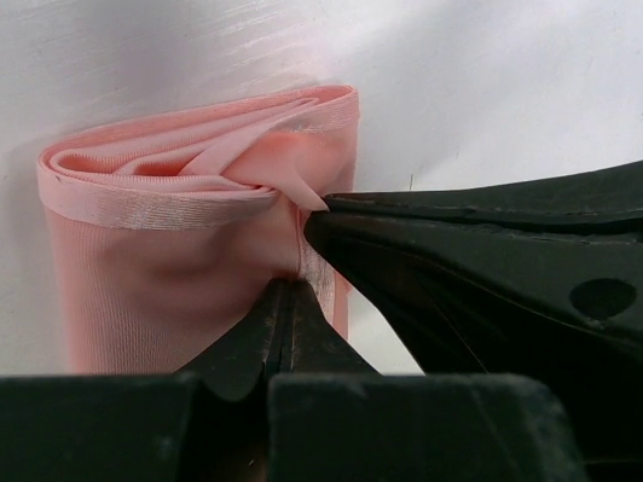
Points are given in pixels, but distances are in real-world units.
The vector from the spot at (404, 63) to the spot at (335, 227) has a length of 72 millimetres.
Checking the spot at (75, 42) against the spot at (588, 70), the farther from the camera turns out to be the spot at (588, 70).
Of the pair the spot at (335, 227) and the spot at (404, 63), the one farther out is the spot at (404, 63).
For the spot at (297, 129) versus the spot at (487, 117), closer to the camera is the spot at (297, 129).
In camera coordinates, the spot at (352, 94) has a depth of 136 millimetres.
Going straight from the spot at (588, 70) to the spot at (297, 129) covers 179 millimetres.
